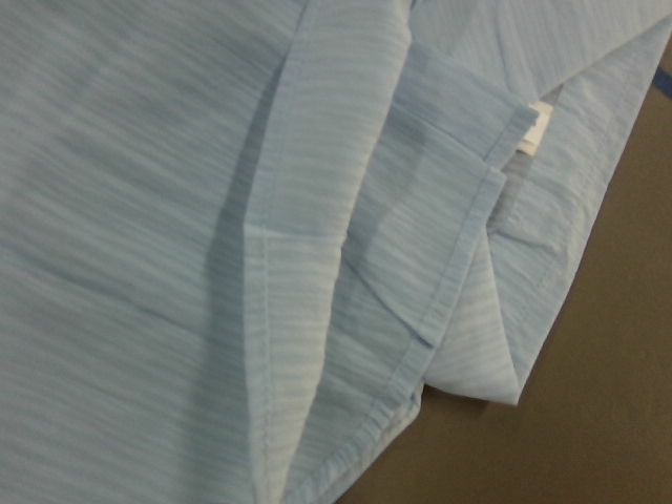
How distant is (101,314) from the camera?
17.0 cm

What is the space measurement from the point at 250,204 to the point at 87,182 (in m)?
0.056

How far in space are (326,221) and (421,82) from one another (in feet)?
0.241

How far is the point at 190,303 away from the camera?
0.580 ft

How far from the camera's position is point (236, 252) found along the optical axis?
18.1cm

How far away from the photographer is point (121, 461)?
0.172 meters

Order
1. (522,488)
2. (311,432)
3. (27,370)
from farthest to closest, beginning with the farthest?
(522,488), (311,432), (27,370)

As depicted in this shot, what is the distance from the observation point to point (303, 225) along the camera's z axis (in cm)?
17.7

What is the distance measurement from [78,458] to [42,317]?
0.051 metres

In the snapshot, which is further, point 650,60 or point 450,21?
point 650,60

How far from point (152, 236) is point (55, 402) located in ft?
0.215

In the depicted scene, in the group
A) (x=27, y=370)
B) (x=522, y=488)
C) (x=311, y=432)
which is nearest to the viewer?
(x=27, y=370)

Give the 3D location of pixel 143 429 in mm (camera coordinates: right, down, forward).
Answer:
(-69, 64, 174)

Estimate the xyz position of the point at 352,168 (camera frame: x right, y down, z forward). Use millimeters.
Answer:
(6, -31, 183)

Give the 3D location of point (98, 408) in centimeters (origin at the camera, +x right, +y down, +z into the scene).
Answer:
(-8.4, 5.6, 17.0)

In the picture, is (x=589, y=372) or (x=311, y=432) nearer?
(x=311, y=432)

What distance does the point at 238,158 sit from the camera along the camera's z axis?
0.182m

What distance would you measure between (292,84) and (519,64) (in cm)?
10.2

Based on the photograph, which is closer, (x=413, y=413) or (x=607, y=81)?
(x=413, y=413)

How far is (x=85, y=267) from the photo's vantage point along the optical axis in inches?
6.64

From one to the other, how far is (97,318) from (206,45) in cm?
10.6

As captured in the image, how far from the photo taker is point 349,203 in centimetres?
18.3

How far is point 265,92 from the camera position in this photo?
18.4 cm
